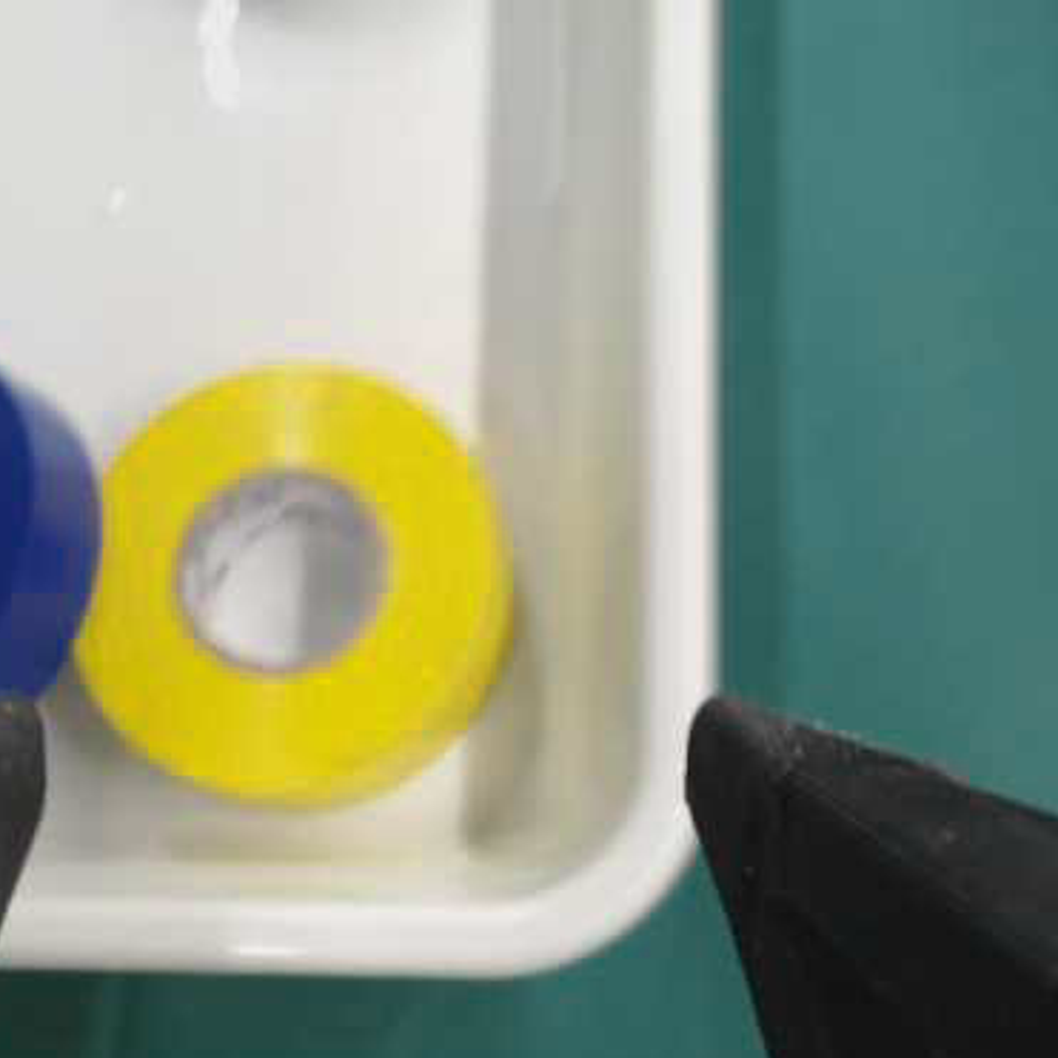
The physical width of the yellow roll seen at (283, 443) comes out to 2.7 in.
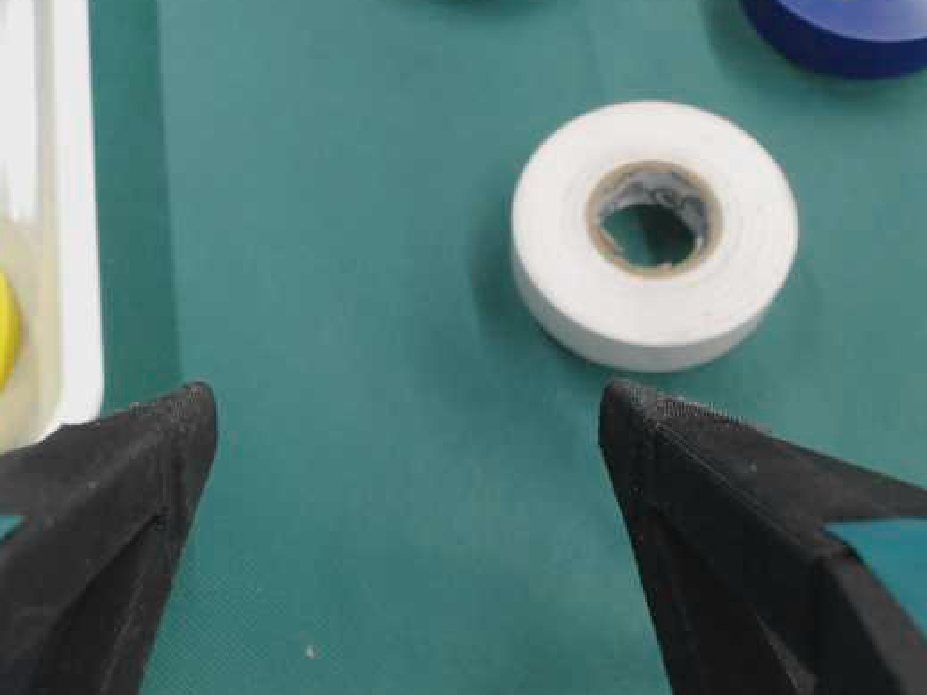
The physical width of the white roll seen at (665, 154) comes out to 3.0 in.
